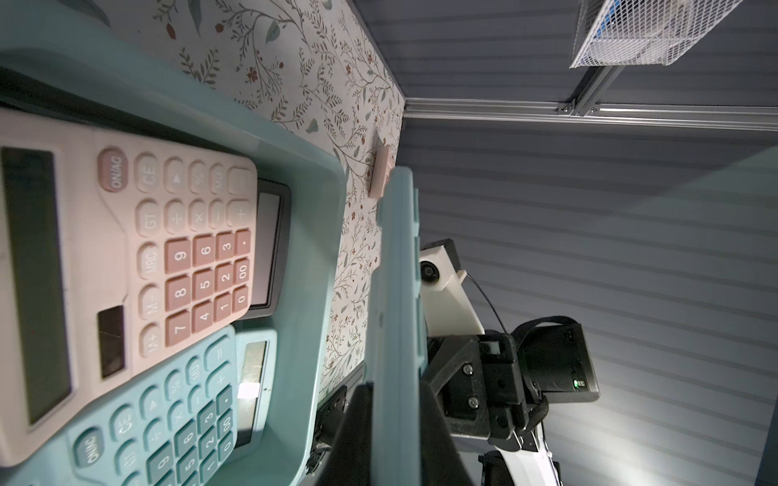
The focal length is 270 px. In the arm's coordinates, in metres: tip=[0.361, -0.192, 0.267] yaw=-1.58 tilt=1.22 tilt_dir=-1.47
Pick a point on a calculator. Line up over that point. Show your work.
Calculator: pixel (155, 434)
Going straight down, the gripper lands at: (137, 313)
Offset right in the image ≈ -0.009 m (as if seen from straight overhead; perspective puts the point's pixel right of the landing spot)
Offset up in the image ≈ -0.073 m
Image right, in the arm's axes = (cos(yaw), sin(yaw)) = (cos(-1.58), sin(-1.58)) = (-0.009, -1.000)
Image up, in the arm's axes = (-sin(yaw), cos(yaw)) = (1.000, -0.009)
Move = offset right × image right + offset up × image up = -0.009 × (-0.009, -1.000) + (-0.073) × (1.000, -0.009) = (-0.073, 0.010) m
Target = tip + move = (0.361, -0.192) + (-0.073, 0.010) = (0.288, -0.182) m
Length of the move = √((-0.073)² + 0.010²) = 0.074 m
Lined up already (within 0.02 m)? 0.074 ≥ 0.02, so no
